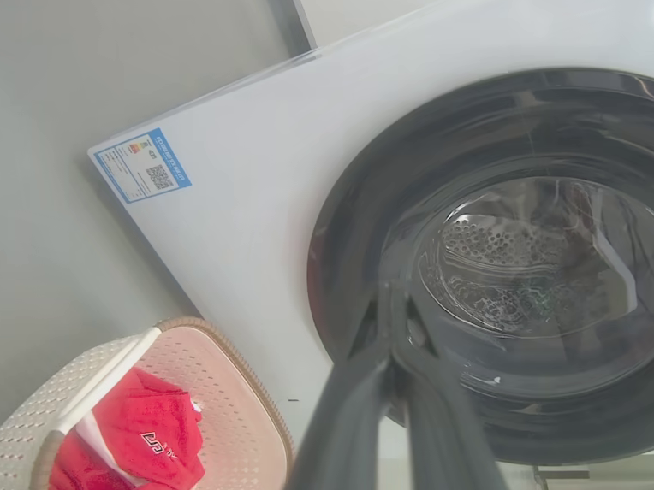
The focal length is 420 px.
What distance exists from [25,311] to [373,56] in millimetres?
432

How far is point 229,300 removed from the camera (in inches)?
21.47

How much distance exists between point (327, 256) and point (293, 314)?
125 millimetres

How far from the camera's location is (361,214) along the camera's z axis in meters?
0.399

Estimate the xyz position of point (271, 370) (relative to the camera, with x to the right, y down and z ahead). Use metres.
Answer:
(-0.075, 0.177, 0.595)

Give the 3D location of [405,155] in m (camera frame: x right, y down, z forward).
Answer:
(0.069, -0.078, 0.363)

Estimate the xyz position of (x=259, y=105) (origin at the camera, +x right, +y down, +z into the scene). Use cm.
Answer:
(-6.1, -13.0, 41.1)

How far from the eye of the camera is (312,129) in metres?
0.404

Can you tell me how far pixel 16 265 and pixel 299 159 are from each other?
1.031ft

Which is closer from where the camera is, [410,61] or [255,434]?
[410,61]

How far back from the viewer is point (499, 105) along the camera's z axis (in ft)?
1.058

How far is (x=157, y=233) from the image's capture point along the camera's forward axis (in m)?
0.526

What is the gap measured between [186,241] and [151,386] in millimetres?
172

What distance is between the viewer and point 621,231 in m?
0.351

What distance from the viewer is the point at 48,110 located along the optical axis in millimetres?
537

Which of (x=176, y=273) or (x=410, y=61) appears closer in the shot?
(x=410, y=61)

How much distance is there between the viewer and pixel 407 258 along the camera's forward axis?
431mm

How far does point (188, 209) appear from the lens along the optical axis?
494 mm

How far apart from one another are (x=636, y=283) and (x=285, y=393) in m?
0.477

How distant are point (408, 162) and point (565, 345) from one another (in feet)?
0.952

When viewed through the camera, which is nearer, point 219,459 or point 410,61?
point 410,61
